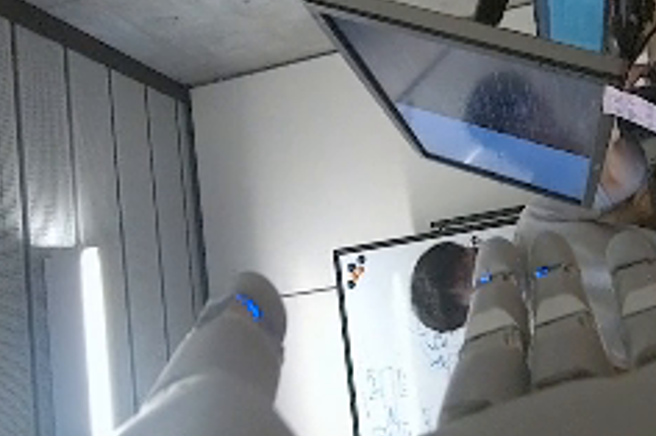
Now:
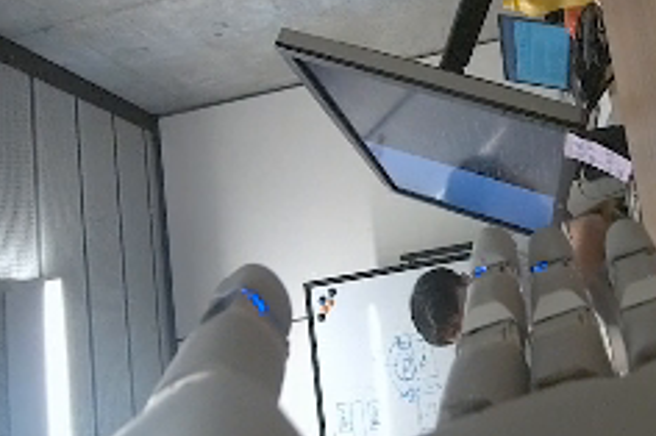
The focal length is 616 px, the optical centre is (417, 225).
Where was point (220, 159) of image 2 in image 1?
[252, 129]
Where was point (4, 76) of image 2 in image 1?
[39, 48]
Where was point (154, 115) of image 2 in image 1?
[184, 85]
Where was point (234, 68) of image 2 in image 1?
[263, 35]
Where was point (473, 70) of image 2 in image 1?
[508, 24]
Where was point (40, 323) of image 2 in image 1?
[79, 295]
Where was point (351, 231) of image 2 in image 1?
[385, 196]
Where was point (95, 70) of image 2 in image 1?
[127, 41]
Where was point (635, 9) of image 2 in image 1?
out of view
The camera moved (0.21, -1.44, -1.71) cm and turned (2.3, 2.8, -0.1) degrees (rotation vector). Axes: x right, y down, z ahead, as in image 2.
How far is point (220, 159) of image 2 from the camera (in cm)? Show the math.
Match in image 1: (252, 129)
Lens distortion: small, but non-square pixels can throw off triangulation
Depth by eye ~ 255.9 cm
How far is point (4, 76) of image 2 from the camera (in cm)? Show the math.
Match in image 1: (39, 48)
Lens distortion: small, but non-square pixels can throw off triangulation
Depth by eye ~ 185.3 cm
